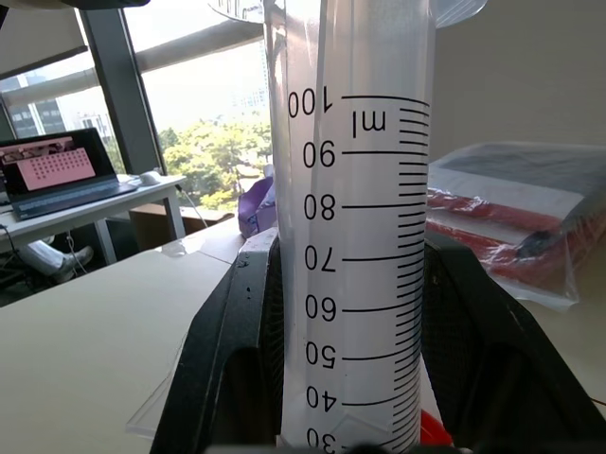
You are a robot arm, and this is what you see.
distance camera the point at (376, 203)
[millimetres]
approximately 69 millimetres
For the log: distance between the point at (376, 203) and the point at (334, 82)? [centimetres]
approximately 2.3 centimetres
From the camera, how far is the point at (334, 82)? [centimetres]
approximately 6.6 centimetres
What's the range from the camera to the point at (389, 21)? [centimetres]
approximately 6.5 centimetres
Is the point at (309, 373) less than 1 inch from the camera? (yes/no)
no
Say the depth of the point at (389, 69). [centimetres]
approximately 6.6 centimetres
